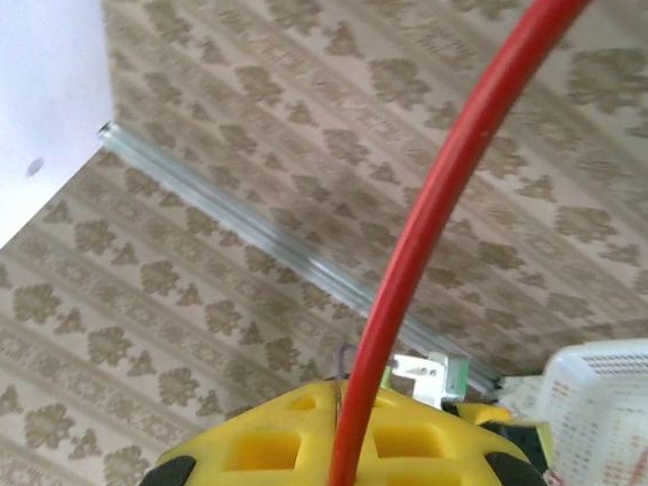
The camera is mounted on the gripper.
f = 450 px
Input: What's the camera depth reading for point [144, 176]?
(A) 2.798 metres
(B) 5.024 metres
(C) 0.868 metres
(D) 1.558 metres
Output: C
Input: point [477, 307] further than 0.99 metres from cam
(A) No
(B) Yes
Output: A
Input: Along the viewing direction, how far away is point [587, 403]?
(A) 0.069 metres
(B) 0.313 metres
(C) 0.669 metres
(D) 0.146 metres
Output: C
Input: Is distance camera to point [39, 178] smaller than 2 metres?
(A) No
(B) Yes
Output: A
